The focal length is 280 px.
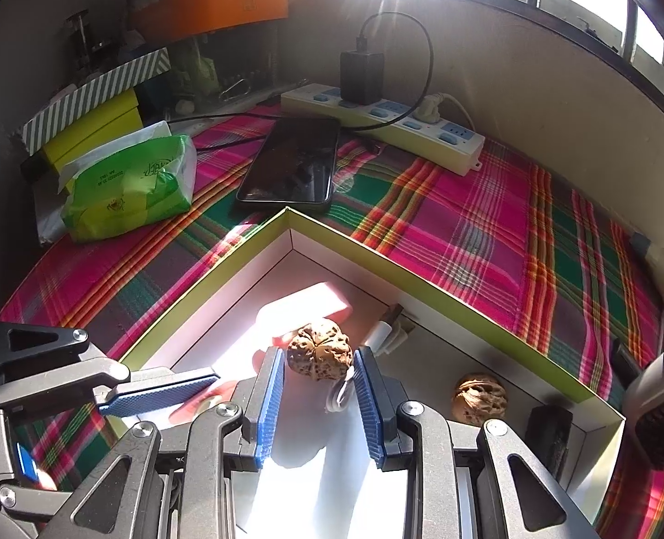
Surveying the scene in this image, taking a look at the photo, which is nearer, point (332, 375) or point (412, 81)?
point (332, 375)

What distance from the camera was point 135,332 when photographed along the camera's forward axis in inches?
5.79

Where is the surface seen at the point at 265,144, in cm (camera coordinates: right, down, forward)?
(-6.6, -12.7, 26.1)

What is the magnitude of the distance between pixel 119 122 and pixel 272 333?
373 millimetres

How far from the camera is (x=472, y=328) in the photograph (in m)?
0.126

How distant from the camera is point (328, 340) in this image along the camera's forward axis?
114 millimetres

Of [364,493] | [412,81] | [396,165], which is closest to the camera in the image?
[364,493]

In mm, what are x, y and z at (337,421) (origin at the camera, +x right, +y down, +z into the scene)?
(3, 72, 121)

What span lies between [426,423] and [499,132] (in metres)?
0.397

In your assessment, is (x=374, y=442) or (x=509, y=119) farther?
(x=509, y=119)

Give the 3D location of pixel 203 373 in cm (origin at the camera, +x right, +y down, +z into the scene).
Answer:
(-5.7, 4.6, 11.0)

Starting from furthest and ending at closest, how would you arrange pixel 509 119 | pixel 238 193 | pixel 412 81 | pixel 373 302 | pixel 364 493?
pixel 412 81, pixel 509 119, pixel 238 193, pixel 373 302, pixel 364 493

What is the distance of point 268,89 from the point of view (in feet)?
1.363

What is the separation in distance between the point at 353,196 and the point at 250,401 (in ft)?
0.585

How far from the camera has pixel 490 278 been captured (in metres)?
0.175

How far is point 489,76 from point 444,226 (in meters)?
0.266

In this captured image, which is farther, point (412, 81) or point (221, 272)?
point (412, 81)

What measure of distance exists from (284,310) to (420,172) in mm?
194

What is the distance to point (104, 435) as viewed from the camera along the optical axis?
104 mm

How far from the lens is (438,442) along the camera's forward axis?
0.062 meters

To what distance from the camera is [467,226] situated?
0.200 meters

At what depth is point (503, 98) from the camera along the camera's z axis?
276 millimetres

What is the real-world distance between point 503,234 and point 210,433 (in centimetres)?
23.9
